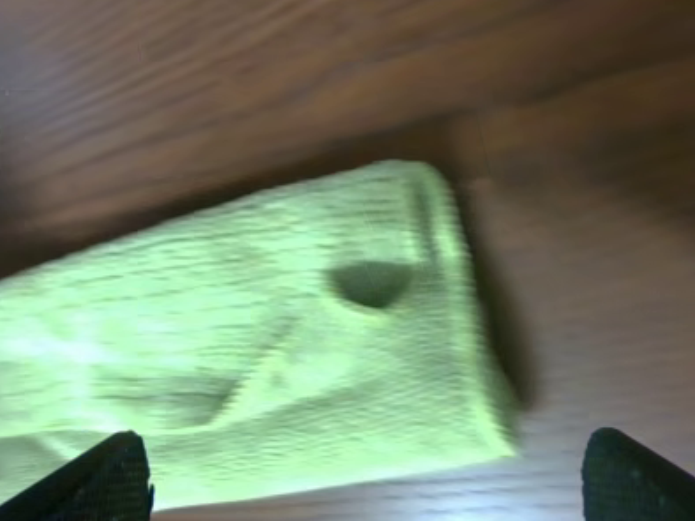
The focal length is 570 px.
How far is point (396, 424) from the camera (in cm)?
17.5
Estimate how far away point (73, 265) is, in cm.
21.3
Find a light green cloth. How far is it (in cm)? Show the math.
Location: (260, 334)
Endpoints: (143, 232), (209, 503)
Size in the image = √((209 - 143)² + (503 - 232)²) = 279 px
Physical size ≈ 10.0 cm
Distance = focal length × physical size / size in the image = 570 × 10.0 / 279 = 20.4 cm
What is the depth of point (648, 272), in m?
0.156
